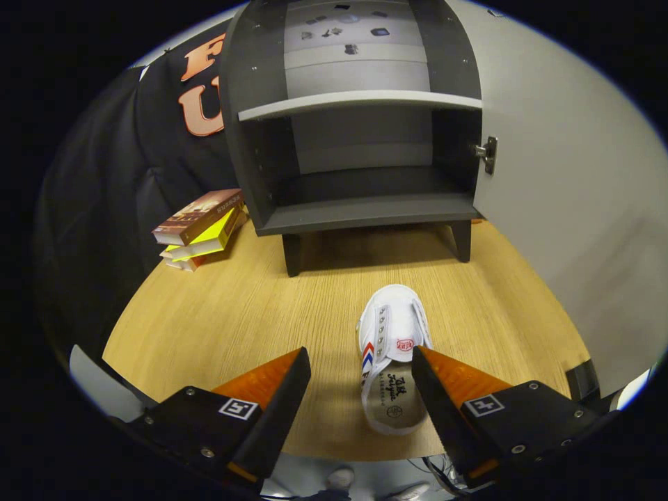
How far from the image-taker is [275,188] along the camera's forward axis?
1.318 ft

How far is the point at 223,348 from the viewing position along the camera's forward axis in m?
0.30

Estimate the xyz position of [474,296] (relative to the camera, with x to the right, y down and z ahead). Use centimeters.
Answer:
(22.5, 8.5, 30.9)

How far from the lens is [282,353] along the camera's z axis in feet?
0.94

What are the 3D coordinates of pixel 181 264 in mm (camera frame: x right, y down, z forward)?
(-394, 34, 489)

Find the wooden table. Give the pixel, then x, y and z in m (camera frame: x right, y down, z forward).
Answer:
(237, 313), at (-0.173, 0.124, 0.363)

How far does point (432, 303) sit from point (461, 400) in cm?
26.9

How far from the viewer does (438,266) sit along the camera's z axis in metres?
0.39

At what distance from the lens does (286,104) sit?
0.22 metres

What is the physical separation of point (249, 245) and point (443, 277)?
0.45 m

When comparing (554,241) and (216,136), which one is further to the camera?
(216,136)

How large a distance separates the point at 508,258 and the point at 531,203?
265 mm

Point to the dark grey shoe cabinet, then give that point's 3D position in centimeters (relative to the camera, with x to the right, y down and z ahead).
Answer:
[355, 139], at (4.7, -32.3, 51.3)

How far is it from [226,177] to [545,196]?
2.998ft

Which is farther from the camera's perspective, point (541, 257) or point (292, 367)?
point (541, 257)

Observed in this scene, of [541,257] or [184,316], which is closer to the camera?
[541,257]

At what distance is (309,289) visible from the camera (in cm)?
39.0

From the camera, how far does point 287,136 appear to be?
0.46 meters

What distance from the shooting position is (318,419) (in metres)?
0.20

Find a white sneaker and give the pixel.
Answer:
[390, 348]
